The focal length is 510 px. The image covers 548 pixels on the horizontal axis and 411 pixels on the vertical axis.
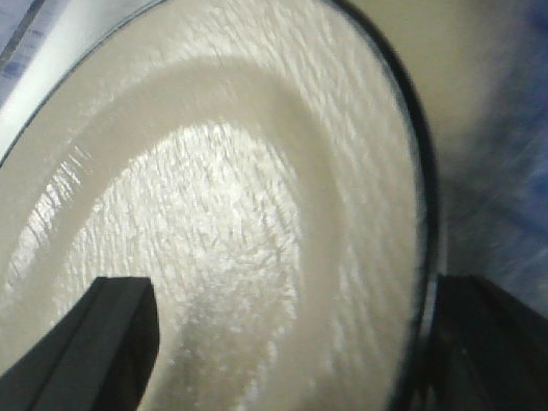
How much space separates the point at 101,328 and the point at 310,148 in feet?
0.264

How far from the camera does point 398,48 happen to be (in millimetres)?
197

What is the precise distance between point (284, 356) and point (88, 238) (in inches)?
4.47

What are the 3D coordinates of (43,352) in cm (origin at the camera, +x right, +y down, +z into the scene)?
(-3.6, 2.3, 8.4)

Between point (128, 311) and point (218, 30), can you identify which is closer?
point (128, 311)

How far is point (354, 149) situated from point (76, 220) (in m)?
0.137

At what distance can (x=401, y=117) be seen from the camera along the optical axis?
0.121 metres

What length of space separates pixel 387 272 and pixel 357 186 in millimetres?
26

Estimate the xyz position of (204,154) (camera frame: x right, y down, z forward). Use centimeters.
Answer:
(-2.5, -1.8, 18.5)

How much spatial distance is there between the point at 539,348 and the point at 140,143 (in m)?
0.166

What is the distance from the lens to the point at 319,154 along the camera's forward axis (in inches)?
5.69

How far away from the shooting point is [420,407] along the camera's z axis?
9.9 cm

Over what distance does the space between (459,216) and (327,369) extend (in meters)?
0.070

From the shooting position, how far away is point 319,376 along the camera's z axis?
0.119m

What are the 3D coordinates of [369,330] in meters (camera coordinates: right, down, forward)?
(0.020, 0.026, 0.110)

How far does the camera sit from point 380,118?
127 mm

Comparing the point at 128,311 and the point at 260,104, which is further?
the point at 260,104

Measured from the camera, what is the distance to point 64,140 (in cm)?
22.9

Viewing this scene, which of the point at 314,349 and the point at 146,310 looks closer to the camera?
the point at 146,310

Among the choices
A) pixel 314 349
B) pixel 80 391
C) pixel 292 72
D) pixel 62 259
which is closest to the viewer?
pixel 80 391

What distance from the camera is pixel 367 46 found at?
0.439ft

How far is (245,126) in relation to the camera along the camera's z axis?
0.174 metres

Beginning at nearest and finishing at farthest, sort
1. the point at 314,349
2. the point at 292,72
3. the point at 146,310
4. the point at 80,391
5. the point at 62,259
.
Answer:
1. the point at 80,391
2. the point at 146,310
3. the point at 314,349
4. the point at 292,72
5. the point at 62,259
